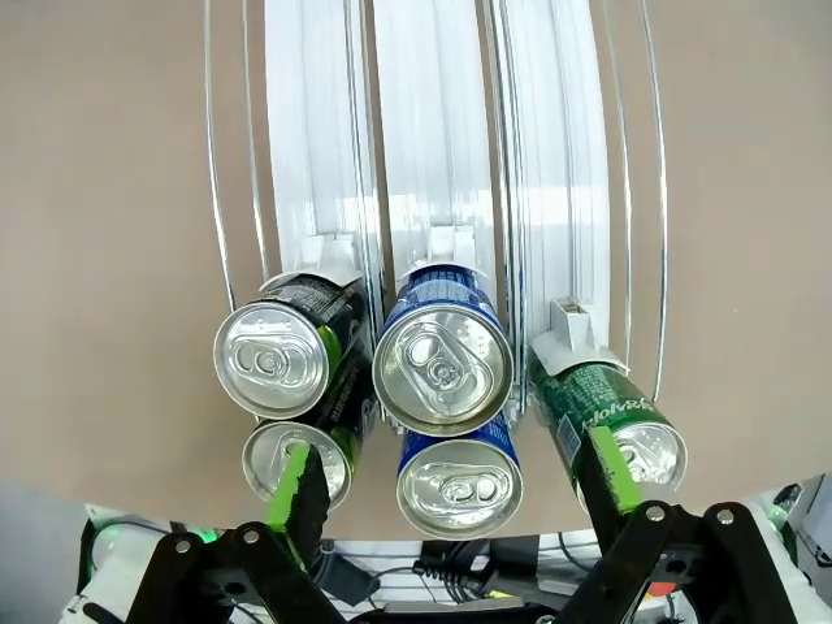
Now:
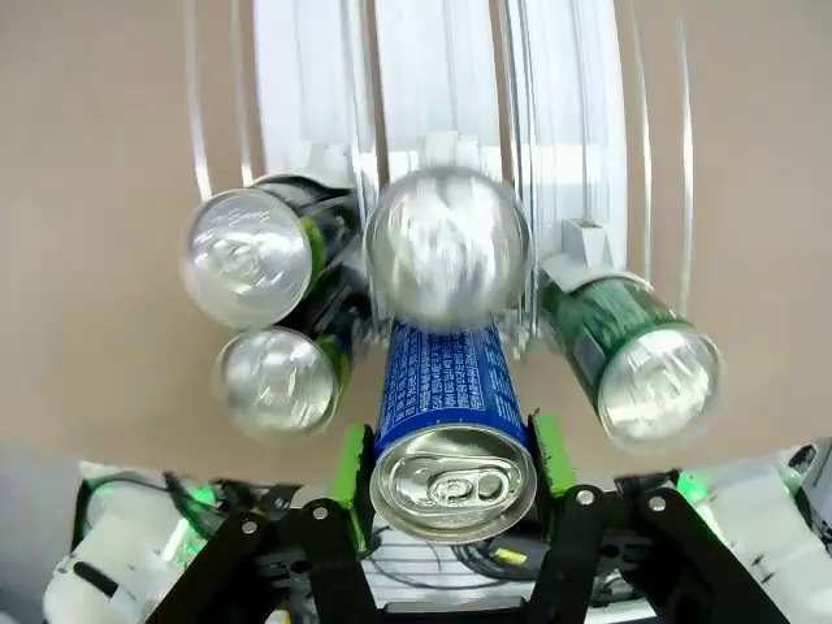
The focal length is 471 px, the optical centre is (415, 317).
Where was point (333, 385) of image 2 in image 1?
[346, 466]
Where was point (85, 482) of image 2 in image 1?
[90, 522]
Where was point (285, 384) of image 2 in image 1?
hidden
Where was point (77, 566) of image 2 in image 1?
[86, 607]
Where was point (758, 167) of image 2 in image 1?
[736, 238]
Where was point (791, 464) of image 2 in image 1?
[775, 502]
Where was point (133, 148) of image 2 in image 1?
[145, 223]
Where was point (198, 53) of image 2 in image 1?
[207, 135]
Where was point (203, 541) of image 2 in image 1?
hidden
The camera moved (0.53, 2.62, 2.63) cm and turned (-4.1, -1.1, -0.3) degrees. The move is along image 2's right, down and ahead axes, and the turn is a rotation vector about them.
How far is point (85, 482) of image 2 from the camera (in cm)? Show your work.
In image 1: (90, 522)
Lens distortion: too large to triangulate
Depth ≈ 56.6 cm
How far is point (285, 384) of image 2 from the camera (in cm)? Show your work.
In image 1: hidden, so can't triangulate
Depth ≈ 18.1 cm
